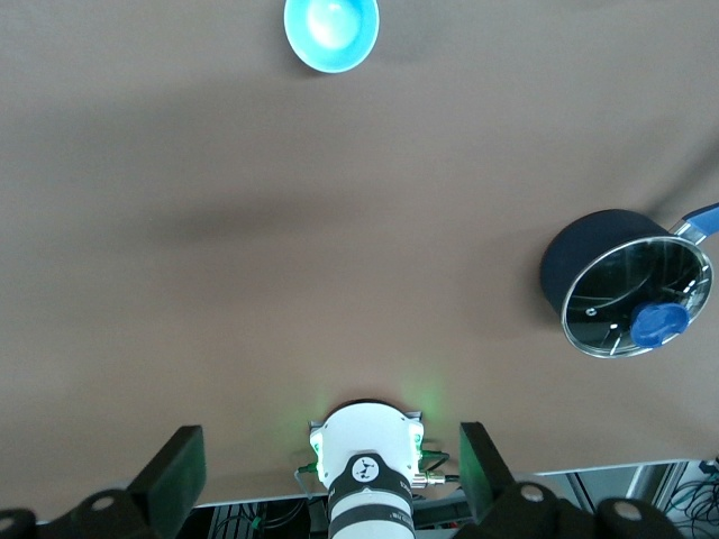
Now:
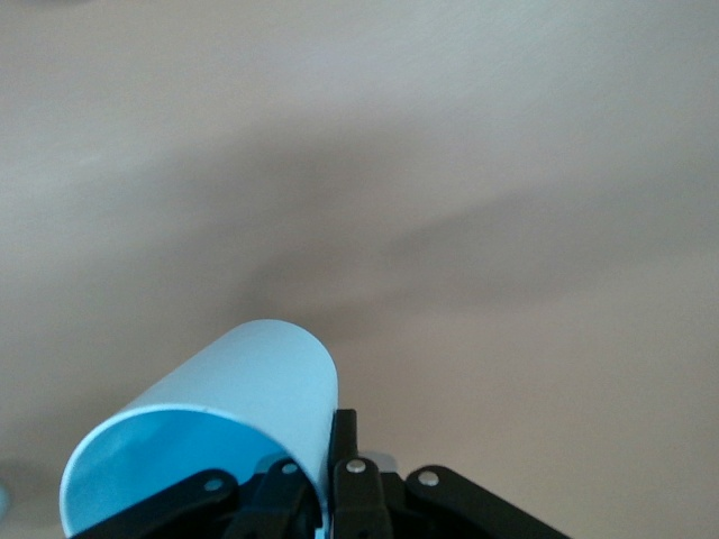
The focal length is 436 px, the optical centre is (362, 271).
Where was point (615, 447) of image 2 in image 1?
[398, 210]
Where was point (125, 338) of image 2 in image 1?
[72, 78]
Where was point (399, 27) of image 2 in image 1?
out of view
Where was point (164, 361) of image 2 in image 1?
[101, 101]
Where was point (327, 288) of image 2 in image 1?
[219, 61]
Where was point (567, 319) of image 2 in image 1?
[371, 110]
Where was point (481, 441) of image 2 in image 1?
[315, 195]
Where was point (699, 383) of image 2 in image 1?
[448, 169]
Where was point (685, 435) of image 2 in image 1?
[440, 206]
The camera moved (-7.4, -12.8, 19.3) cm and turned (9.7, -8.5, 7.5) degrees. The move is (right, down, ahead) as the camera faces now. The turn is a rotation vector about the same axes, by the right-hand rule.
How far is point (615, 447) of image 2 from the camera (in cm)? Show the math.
Same point in image 1: (398, 210)
Lens distortion: small
With the camera's turn undone = (398, 210) rotated by (-9.7, 8.5, -7.5) degrees = (460, 275)
Parallax in y = 275 - 447 = -172 px
Pixels from centre = 275 - 271 = 4 px
Depth = (focal length * move down - pixels from centre * move ahead) / parallax = (436 * (-12.8) - 4 * 19.3) / (-172) = (-5580.8 - 77.2) / (-172) = -5658 / (-172) = 32.9 cm
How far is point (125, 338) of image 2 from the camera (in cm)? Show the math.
Same point in image 1: (72, 78)
Lens distortion: small
With the camera's turn undone = (72, 78) rotated by (-9.7, 8.5, -7.5) degrees = (154, 202)
Parallax in y = 202 - 338 = -136 px
Pixels from centre = 202 - 271 = -69 px
Depth = (focal length * move down - pixels from centre * move ahead) / parallax = (436 * (-12.8) - (-69) * 19.3) / (-136) = (-5580.8 - (-1331.7)) / (-136) = -4249.1 / (-136) = 31.2 cm
